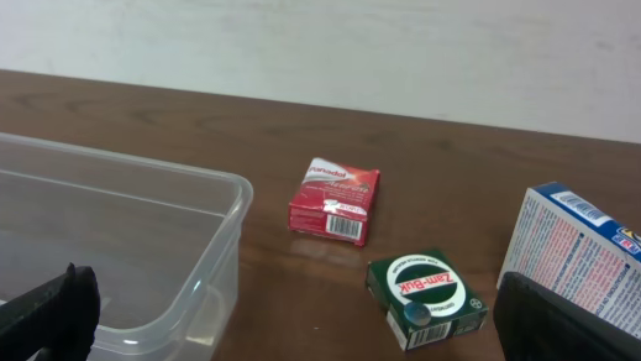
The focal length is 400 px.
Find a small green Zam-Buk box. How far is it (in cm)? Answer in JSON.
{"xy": [436, 310], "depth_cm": 26.9}
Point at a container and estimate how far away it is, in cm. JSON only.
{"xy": [24, 205], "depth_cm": 32.6}
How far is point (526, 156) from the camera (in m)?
0.515
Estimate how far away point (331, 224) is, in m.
0.355
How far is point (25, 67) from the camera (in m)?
0.704
